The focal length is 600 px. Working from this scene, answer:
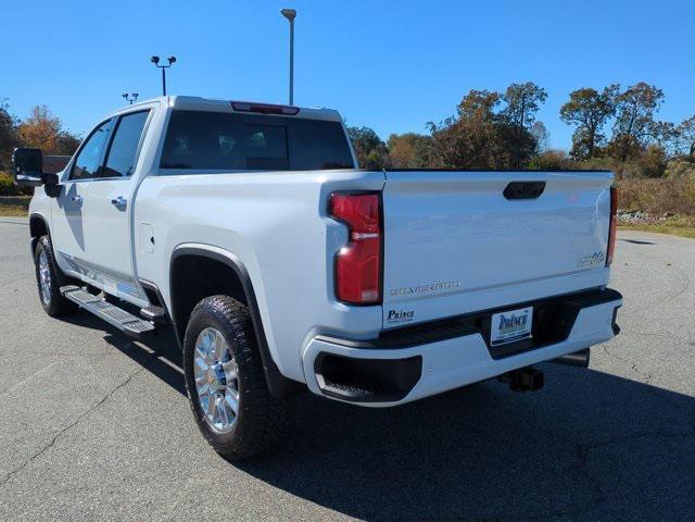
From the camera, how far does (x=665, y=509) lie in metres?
2.81

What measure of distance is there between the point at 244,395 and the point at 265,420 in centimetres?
17

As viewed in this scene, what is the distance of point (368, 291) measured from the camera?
8.15 ft

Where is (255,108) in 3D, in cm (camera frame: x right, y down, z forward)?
(-72, -119, 464)

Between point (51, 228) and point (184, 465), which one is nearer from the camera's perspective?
point (184, 465)

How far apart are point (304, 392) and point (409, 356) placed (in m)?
0.71

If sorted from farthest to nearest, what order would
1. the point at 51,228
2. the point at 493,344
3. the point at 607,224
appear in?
the point at 51,228 → the point at 607,224 → the point at 493,344

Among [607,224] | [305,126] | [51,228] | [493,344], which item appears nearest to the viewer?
[493,344]

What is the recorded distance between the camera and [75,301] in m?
5.12

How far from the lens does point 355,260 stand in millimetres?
2463

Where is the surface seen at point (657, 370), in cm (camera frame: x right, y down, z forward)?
(246, 87, 473)

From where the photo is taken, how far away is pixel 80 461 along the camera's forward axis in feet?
10.7

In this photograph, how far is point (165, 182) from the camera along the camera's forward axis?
3693 millimetres

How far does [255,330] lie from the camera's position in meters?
2.90

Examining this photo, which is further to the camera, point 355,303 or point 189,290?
point 189,290

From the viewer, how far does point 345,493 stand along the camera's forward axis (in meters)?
2.96

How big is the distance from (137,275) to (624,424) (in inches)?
131

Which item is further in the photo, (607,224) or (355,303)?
(607,224)

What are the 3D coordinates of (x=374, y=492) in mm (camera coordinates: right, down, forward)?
(133, 1151, 2971)

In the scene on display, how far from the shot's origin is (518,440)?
3531 millimetres

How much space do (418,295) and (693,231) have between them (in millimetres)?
16119

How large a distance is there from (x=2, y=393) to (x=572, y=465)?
3815 mm

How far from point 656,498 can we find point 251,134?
357 centimetres
